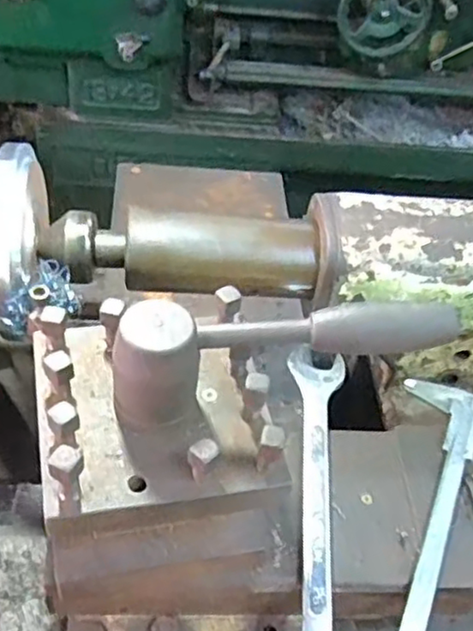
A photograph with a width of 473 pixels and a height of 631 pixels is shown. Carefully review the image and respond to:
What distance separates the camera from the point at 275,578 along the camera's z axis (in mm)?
471

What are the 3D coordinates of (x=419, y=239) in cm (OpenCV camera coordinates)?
(15.0, -6.2, 57.5)

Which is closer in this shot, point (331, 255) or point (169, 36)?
point (331, 255)

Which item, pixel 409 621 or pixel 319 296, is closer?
pixel 409 621

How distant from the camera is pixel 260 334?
382mm

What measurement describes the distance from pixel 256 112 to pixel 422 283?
1580mm

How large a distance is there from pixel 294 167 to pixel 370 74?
0.336m

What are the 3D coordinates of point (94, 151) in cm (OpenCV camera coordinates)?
(-41.4, -47.7, 204.0)

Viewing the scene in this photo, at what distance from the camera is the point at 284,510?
0.504 metres

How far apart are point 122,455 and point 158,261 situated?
220 mm

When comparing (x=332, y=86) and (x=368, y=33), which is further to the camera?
(x=332, y=86)

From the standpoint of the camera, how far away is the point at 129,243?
1.870 feet

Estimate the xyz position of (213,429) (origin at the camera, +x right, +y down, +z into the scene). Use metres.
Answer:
(-0.014, 0.069, 0.413)

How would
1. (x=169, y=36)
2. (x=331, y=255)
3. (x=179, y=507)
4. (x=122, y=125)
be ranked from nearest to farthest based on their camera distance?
(x=179, y=507) < (x=331, y=255) < (x=169, y=36) < (x=122, y=125)

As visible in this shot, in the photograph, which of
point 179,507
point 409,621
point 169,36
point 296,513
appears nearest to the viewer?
point 179,507

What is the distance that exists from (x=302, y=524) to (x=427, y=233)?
261mm

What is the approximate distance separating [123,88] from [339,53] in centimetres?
62.4

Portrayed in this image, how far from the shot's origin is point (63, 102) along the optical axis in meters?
1.962

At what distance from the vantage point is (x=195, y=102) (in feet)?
6.560

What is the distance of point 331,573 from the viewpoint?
472 millimetres

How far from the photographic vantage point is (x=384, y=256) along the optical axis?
56.9 centimetres

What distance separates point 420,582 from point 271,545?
0.107 m

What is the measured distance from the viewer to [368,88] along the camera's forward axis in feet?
6.813
